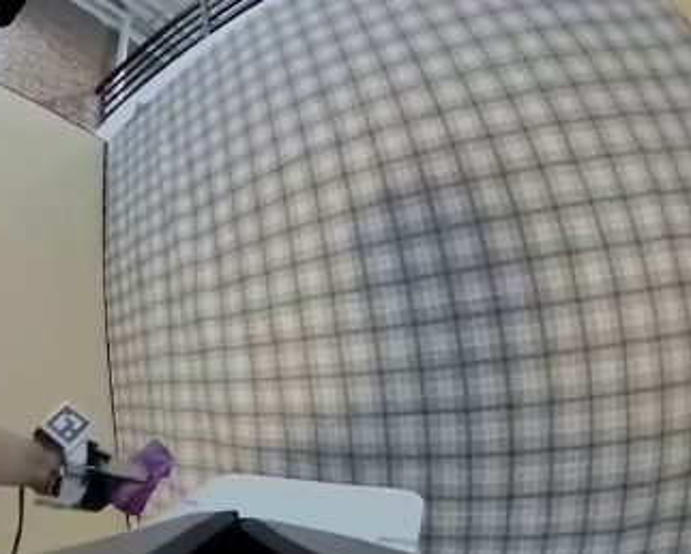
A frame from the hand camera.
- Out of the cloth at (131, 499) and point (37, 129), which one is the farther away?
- Point (37, 129), by depth.
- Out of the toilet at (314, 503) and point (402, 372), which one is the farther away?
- Point (402, 372), by depth.
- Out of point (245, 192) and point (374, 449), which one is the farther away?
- Point (245, 192), by depth.
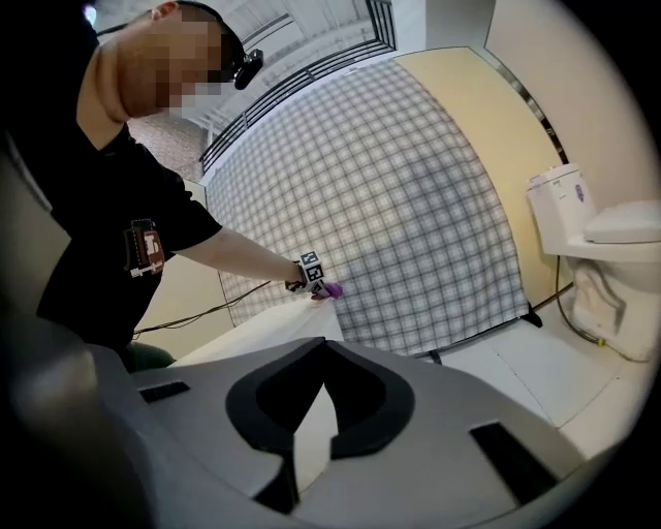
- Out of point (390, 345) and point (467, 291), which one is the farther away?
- Point (390, 345), by depth.
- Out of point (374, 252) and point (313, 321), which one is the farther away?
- Point (374, 252), by depth.
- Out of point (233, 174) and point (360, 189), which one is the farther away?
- Point (233, 174), by depth.
